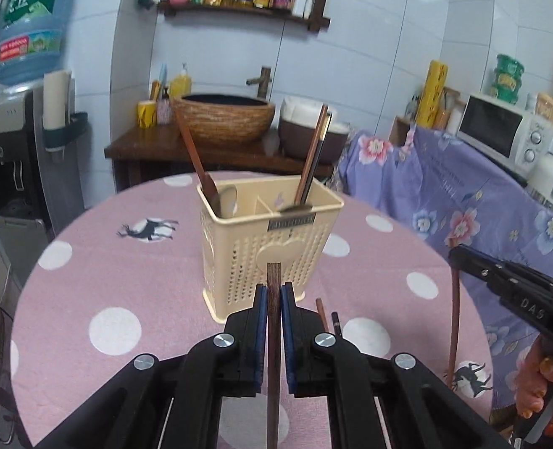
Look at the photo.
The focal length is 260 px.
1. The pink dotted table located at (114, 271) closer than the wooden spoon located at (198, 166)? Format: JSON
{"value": false}
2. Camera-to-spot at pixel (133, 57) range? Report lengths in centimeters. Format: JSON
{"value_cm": 73.1}
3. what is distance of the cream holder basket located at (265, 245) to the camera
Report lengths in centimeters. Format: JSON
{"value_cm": 24.3}
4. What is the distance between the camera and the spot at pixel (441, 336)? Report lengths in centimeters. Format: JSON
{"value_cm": 31.2}
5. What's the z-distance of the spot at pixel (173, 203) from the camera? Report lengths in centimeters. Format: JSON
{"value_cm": 48.6}
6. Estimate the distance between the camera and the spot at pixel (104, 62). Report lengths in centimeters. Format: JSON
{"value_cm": 57.7}
